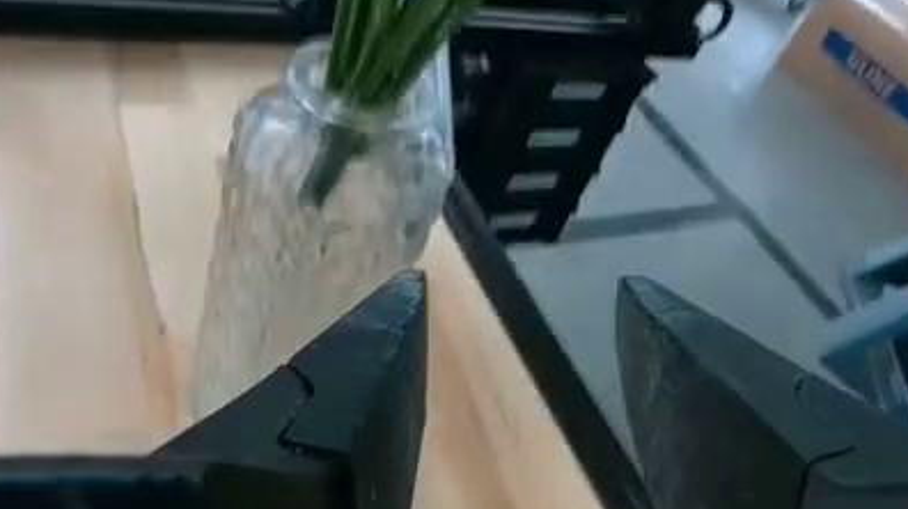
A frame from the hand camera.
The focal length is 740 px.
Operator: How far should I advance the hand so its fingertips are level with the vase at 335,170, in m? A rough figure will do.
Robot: 0.06 metres
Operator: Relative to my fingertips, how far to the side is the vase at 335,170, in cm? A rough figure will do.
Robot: left by 4 centimetres
